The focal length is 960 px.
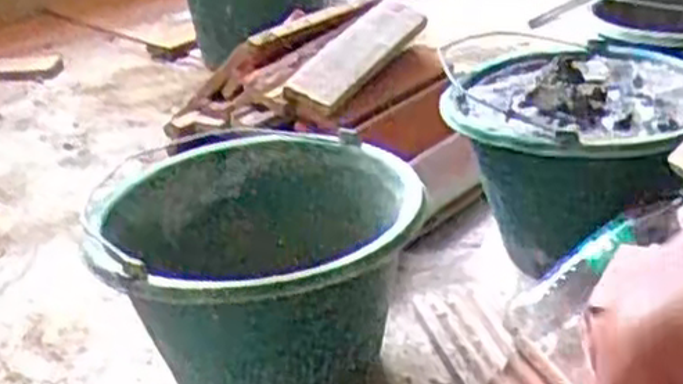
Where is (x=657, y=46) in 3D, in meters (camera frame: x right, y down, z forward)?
(0.348, -0.160, 1.030)

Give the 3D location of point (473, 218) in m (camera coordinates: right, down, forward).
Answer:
(0.151, 0.030, 1.096)

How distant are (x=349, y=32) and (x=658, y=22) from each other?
371 millimetres

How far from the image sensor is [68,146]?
4.611 feet

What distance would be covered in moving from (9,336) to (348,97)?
43.6 cm

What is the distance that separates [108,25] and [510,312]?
1.255 meters

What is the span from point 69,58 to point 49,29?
12.8cm

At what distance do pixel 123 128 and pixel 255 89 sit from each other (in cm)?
38.2

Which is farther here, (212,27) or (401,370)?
(212,27)

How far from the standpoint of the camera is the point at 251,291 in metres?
0.684

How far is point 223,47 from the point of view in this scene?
166.8 centimetres

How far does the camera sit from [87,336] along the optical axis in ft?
3.180

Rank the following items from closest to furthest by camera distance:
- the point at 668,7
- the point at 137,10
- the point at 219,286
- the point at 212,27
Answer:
the point at 219,286
the point at 668,7
the point at 212,27
the point at 137,10

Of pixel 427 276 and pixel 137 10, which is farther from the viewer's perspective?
pixel 137 10

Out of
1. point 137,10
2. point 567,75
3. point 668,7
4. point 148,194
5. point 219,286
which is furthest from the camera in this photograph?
point 137,10

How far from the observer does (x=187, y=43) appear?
1722 millimetres

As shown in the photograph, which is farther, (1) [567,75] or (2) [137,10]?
(2) [137,10]

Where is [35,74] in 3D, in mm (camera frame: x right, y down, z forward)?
(-519, -202, 1674)

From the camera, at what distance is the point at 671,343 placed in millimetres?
240

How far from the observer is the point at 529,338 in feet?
2.821

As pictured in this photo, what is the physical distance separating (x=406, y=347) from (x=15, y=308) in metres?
0.426

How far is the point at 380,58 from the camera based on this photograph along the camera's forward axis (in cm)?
116.3

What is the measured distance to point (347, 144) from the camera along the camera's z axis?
88.4cm
